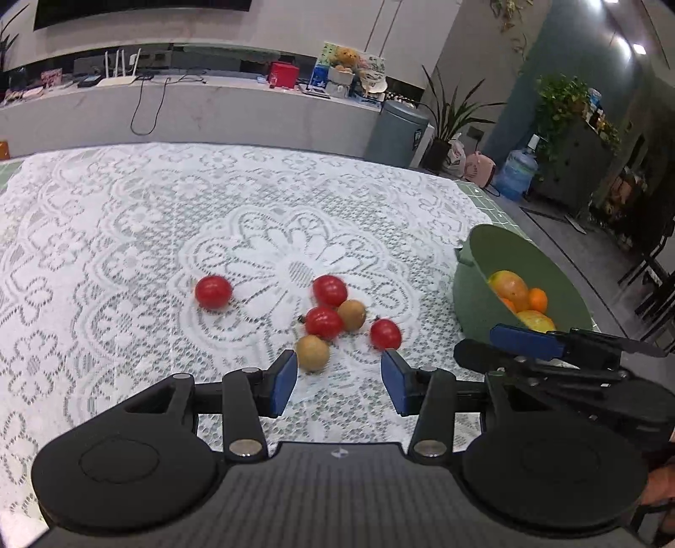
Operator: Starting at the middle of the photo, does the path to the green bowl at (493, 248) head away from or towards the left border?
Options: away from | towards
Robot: away from
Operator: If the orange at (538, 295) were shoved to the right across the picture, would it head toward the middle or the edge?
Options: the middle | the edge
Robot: the edge
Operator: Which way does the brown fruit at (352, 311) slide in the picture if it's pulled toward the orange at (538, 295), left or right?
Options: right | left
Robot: right
